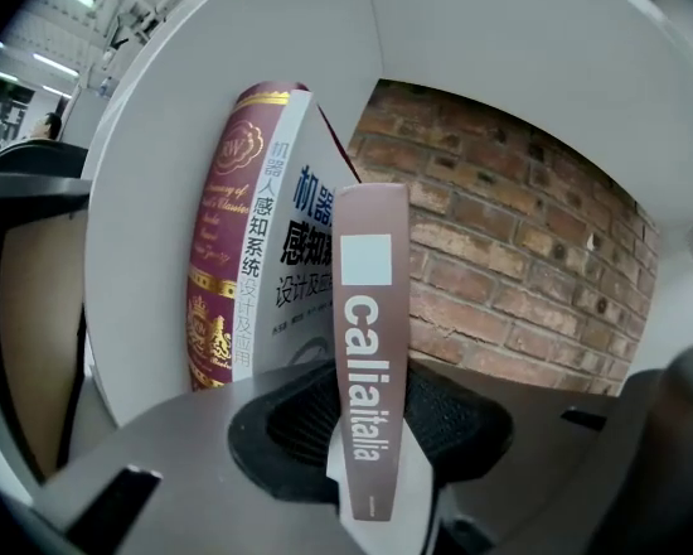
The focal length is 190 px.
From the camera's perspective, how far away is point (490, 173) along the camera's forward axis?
0.250m

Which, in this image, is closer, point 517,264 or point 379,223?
point 379,223

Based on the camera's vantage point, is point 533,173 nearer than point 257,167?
No

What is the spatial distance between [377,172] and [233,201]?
11.64 inches

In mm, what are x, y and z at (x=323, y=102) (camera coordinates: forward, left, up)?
(148, 28, 174)

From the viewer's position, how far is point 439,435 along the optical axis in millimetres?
61

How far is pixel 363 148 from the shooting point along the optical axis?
0.310 meters

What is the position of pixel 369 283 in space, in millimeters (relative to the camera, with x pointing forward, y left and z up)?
(74, -9, -2)

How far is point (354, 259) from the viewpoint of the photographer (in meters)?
0.073

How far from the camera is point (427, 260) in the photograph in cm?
29.5

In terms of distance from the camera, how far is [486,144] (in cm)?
24.4

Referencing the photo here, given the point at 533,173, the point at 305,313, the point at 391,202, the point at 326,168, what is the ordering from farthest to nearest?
the point at 533,173 → the point at 305,313 → the point at 326,168 → the point at 391,202

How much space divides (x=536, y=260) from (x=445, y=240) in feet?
0.577

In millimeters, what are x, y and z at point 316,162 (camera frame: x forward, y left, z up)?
(84, 16, 56)

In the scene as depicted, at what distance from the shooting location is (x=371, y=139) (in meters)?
0.305

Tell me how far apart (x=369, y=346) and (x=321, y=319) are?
0.076m

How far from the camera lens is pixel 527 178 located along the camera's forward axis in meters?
0.229

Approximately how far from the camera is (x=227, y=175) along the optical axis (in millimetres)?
77

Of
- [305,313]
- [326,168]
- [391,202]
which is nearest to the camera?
[391,202]

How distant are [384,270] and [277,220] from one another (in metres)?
0.045

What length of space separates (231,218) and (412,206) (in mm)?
287

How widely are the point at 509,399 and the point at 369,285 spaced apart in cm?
6.4

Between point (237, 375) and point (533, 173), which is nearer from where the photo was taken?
point (237, 375)
